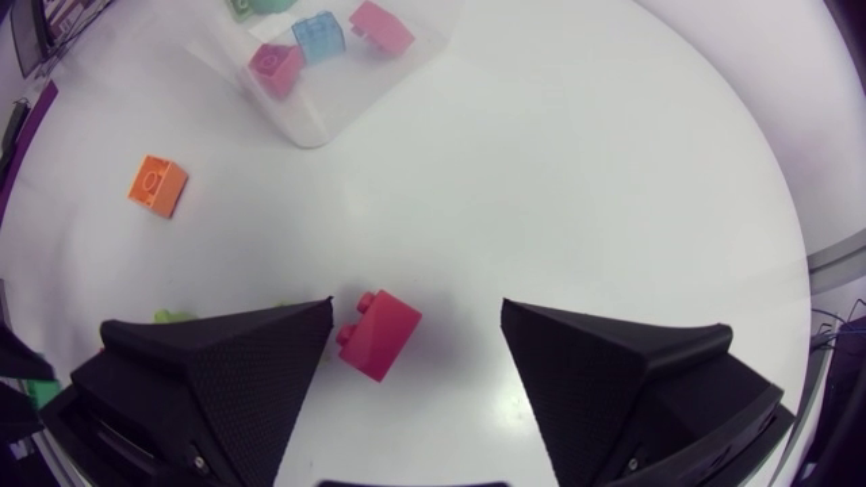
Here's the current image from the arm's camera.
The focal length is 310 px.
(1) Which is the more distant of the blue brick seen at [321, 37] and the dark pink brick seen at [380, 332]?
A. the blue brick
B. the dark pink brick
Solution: A
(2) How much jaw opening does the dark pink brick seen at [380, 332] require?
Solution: 1.9 cm
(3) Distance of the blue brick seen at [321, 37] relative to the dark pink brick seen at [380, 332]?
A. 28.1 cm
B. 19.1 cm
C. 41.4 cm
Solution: B
